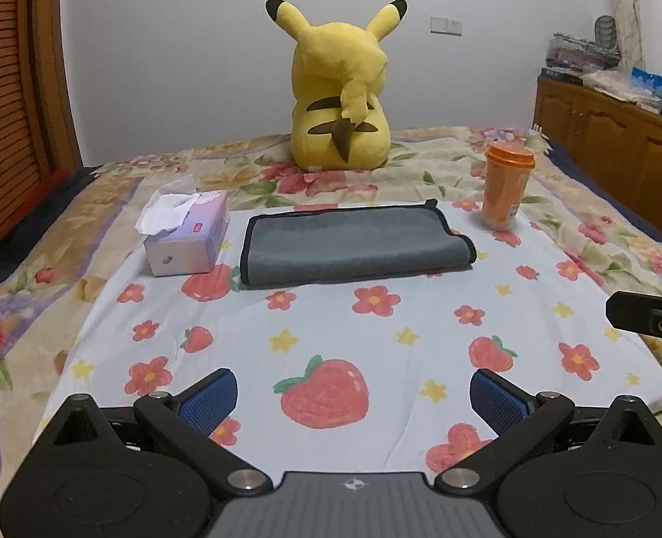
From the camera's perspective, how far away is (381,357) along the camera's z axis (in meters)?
0.338

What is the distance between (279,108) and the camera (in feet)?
5.412

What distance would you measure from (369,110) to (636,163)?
1193 millimetres

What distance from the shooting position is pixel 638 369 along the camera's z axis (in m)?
0.285

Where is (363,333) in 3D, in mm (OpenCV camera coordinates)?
(33, 65, 366)

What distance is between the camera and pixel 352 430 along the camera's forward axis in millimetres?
273

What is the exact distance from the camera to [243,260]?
1.423 ft

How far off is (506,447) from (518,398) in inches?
1.55

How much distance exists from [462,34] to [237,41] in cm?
110.8

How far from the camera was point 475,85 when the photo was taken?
5.425 ft

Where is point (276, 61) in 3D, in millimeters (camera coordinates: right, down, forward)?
(-270, -986, 1512)

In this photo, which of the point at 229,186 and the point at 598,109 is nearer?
the point at 229,186

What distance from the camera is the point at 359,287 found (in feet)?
1.410

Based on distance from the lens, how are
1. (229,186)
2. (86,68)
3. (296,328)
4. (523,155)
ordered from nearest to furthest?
(296,328) → (523,155) → (229,186) → (86,68)

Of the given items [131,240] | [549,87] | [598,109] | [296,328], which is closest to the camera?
[296,328]

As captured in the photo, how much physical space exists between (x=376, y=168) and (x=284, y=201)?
27.0cm

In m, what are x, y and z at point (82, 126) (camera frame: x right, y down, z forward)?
(-1.352, -0.779, 1.510)

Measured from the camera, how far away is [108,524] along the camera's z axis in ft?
0.128

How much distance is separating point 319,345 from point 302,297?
8.0cm

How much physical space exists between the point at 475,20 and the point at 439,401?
192.2cm

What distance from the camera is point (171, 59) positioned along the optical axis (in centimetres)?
141.9

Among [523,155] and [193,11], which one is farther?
[193,11]

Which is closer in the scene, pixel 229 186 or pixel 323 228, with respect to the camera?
pixel 323 228
